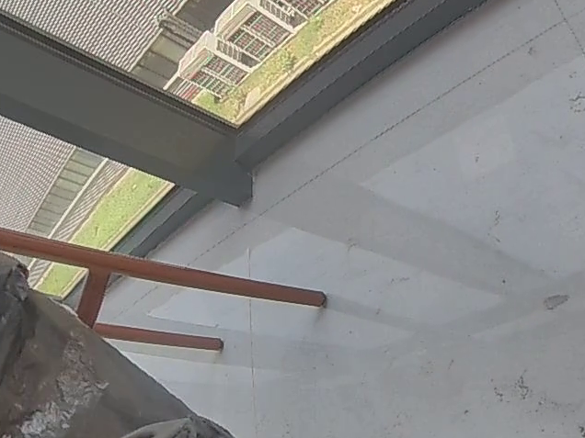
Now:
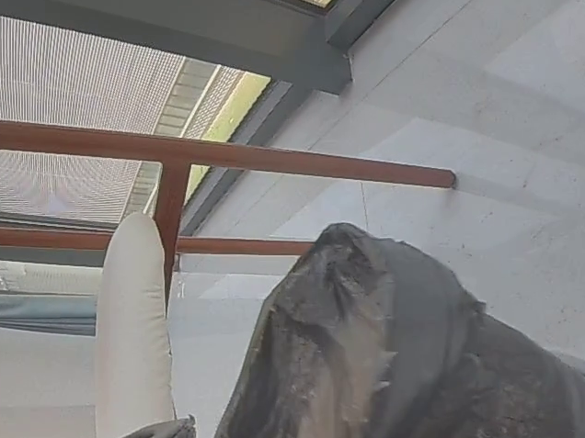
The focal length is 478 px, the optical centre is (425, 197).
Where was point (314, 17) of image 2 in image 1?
[226, 136]
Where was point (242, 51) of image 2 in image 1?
[154, 160]
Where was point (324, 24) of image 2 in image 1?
[235, 143]
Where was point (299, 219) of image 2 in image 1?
[191, 312]
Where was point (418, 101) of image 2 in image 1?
[303, 227]
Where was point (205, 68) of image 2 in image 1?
[123, 162]
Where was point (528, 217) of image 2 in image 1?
[377, 338]
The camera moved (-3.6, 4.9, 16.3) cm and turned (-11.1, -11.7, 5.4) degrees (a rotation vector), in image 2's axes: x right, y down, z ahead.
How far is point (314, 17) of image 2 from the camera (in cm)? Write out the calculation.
Match in image 1: (226, 136)
Lens distortion: too large to triangulate
Estimated depth ≈ 94.2 cm
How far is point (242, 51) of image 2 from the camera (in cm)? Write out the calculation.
Match in image 1: (154, 160)
Lens distortion: too large to triangulate
Estimated depth ≈ 80.8 cm
